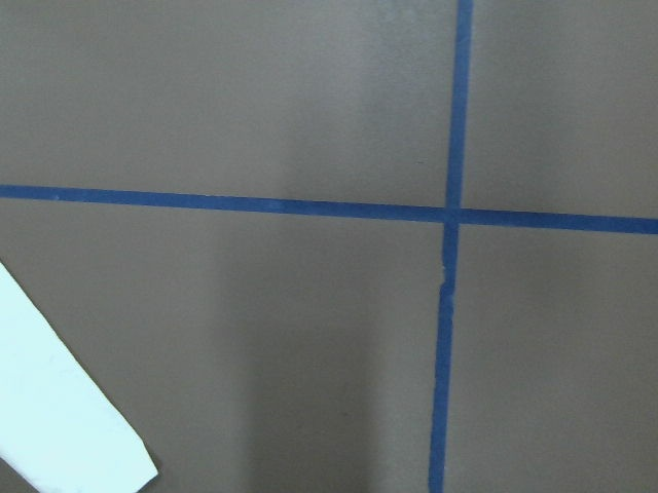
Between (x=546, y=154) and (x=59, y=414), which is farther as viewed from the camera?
(x=59, y=414)

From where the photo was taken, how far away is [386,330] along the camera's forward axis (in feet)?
1.05

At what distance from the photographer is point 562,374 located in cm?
30.5

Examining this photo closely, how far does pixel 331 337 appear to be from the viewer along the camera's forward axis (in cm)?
32.6

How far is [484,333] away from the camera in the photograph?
1.023ft

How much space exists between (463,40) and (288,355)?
0.24 meters

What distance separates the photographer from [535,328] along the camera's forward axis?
1.009 feet

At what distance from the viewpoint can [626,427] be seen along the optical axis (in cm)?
29.9

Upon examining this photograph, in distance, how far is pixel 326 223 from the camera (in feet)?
1.07

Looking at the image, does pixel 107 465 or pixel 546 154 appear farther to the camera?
pixel 107 465

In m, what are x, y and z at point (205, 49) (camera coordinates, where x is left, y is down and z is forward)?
(0.090, -0.141, 0.342)

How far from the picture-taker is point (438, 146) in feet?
1.04

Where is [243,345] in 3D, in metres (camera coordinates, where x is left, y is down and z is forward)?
(0.061, 0.071, 0.334)

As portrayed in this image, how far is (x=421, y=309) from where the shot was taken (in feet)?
1.04

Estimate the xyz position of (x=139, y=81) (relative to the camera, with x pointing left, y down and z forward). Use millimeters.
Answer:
(140, -120, 349)

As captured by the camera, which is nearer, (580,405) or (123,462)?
(580,405)

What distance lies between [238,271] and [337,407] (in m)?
0.12

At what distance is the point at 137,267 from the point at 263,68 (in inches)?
6.69

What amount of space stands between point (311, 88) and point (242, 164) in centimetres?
7.2

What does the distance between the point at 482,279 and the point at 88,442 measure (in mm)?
304

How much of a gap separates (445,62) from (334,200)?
119mm
